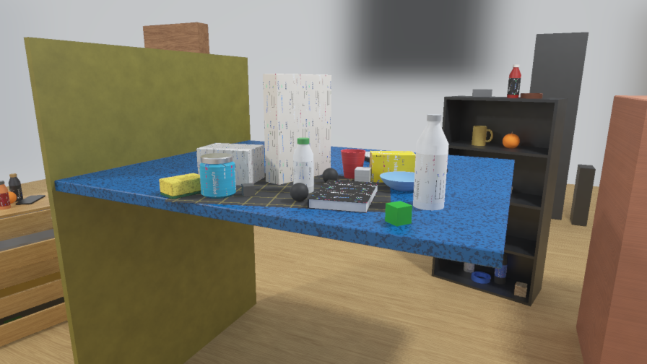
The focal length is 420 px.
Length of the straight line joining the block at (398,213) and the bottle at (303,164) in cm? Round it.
about 30 cm
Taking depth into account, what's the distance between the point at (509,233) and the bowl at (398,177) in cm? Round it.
about 155 cm
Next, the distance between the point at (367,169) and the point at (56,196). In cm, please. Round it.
about 86 cm
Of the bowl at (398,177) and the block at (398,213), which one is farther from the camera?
the bowl
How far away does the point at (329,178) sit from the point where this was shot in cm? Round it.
about 109 cm
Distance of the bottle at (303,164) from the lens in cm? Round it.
about 100 cm
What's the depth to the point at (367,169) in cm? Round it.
about 111 cm
